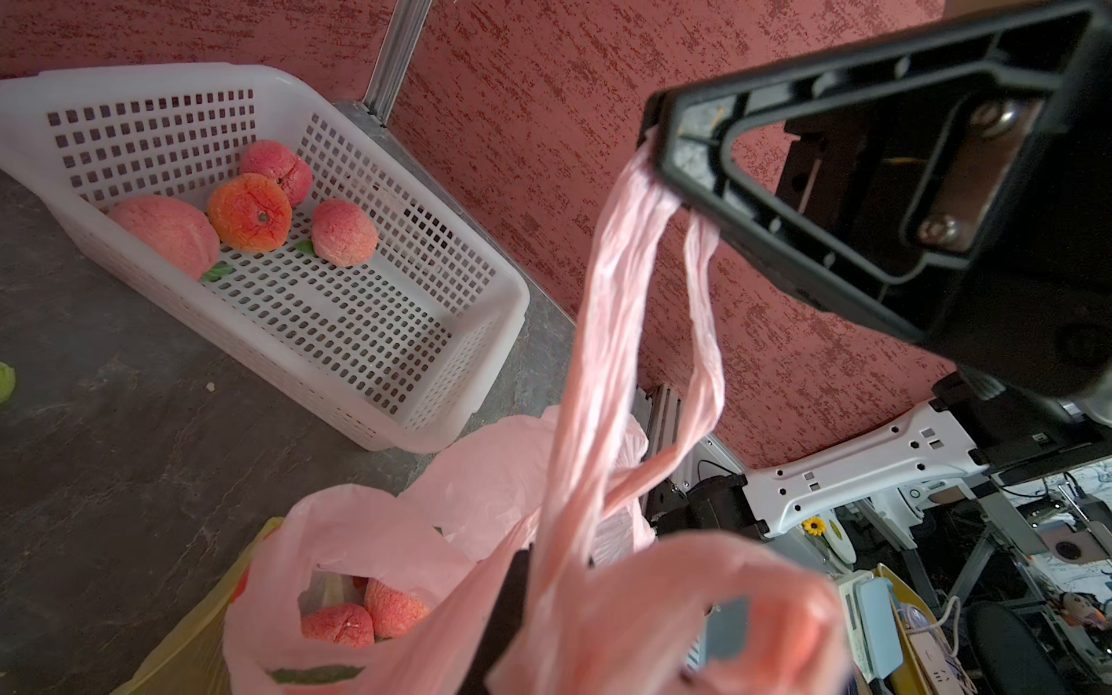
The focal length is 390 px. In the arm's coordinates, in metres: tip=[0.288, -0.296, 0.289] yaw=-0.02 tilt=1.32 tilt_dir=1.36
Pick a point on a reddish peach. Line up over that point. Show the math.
Reddish peach: pixel (249, 204)
Spot straight below the gripper: (301, 690)
Gap right in the picture ≈ -0.184 m
Gap up in the picture ≈ 0.298 m
Picture right, in the arm's axes = (cos(yaw), sin(yaw)) = (cos(-0.02), sin(-0.02)) = (1.000, -0.020)
Picture up, in the arm's axes = (-sin(yaw), cos(yaw)) = (0.020, 1.000)
Move = gap right · picture right + gap up · picture up = -0.184 · (1.000, -0.020) + 0.298 · (0.020, 1.000) = (-0.178, 0.302) m
Target = tip + move = (0.288, -0.296) + (-0.178, 0.302) = (0.110, 0.006) m
Length of the move = √((-0.178)² + 0.302²) = 0.351 m
Lined up before the move (within 0.02 m)? 0.351 ≥ 0.02, so no
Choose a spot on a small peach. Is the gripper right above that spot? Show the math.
Small peach: pixel (345, 233)
Spot straight below the gripper: (301, 690)
Gap right in the picture ≈ -0.112 m (as if seen from straight overhead; perspective puts the point's pixel right of the landing spot)
Gap up in the picture ≈ 0.332 m
Picture right, in the arm's axes = (cos(yaw), sin(yaw)) = (cos(-0.02), sin(-0.02)) = (1.000, -0.020)
Picture up, in the arm's axes = (-sin(yaw), cos(yaw)) = (0.020, 1.000)
Move = gap right · picture right + gap up · picture up = -0.112 · (1.000, -0.020) + 0.332 · (0.020, 1.000) = (-0.105, 0.334) m
Target = tip + move = (0.288, -0.296) + (-0.105, 0.334) = (0.183, 0.038) m
Length of the move = √((-0.105)² + 0.334²) = 0.350 m
Lined up (within 0.02 m)? 0.350 ≥ 0.02, so no
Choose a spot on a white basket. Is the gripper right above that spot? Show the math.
White basket: pixel (384, 341)
Spot straight below the gripper: (301, 690)
Gap right in the picture ≈ -0.034 m (as if seen from straight overhead; perspective puts the point's pixel right of the landing spot)
Gap up in the picture ≈ 0.275 m
Picture right, in the arm's axes = (cos(yaw), sin(yaw)) = (cos(-0.02), sin(-0.02)) = (1.000, -0.020)
Picture up, in the arm's axes = (-sin(yaw), cos(yaw)) = (0.020, 1.000)
Move = gap right · picture right + gap up · picture up = -0.034 · (1.000, -0.020) + 0.275 · (0.020, 1.000) = (-0.029, 0.276) m
Target = tip + move = (0.288, -0.296) + (-0.029, 0.276) = (0.259, -0.020) m
Length of the move = √((-0.029)² + 0.276²) = 0.278 m
Lined up (within 0.02 m)? 0.278 ≥ 0.02, so no
